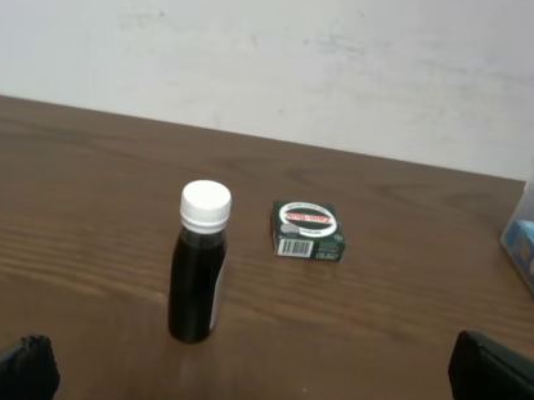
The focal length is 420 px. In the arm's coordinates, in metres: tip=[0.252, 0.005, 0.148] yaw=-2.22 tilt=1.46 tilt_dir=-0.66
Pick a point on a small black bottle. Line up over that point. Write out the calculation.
Small black bottle: pixel (198, 259)
Going straight down, the gripper lands: below the picture
Offset right in the picture ≈ -0.014 m
Offset up in the picture ≈ 0.139 m
Picture right, in the arm's axes = (cos(yaw), sin(yaw)) = (cos(-2.22), sin(-2.22)) = (-0.605, -0.797)
Picture up, in the arm's axes = (-sin(yaw), cos(yaw)) = (0.797, -0.605)
Move = offset right * picture right + offset up * picture up = -0.014 * (-0.605, -0.797) + 0.139 * (0.797, -0.605) = (0.119, -0.073) m
New position = tip + move = (0.252, 0.005) + (0.119, -0.073) = (0.371, -0.068) m
Distance to move = sqrt(0.119^2 + (-0.073)^2) = 0.140 m
Lined up already (within 0.02 m)? 0.140 >= 0.02, so no
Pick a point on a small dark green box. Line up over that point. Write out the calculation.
Small dark green box: pixel (308, 233)
Going straight down, the gripper lands: below the picture
Offset right in the picture ≈ 0.080 m
Offset up in the picture ≈ 0.248 m
Picture right, in the arm's axes = (cos(yaw), sin(yaw)) = (cos(-2.22), sin(-2.22)) = (-0.605, -0.797)
Picture up, in the arm's axes = (-sin(yaw), cos(yaw)) = (0.797, -0.605)
Move = offset right * picture right + offset up * picture up = 0.080 * (-0.605, -0.797) + 0.248 * (0.797, -0.605) = (0.149, -0.214) m
New position = tip + move = (0.252, 0.005) + (0.149, -0.214) = (0.401, -0.209) m
Distance to move = sqrt(0.149^2 + (-0.214)^2) = 0.261 m
Lined up already (within 0.02 m)? 0.261 >= 0.02, so no
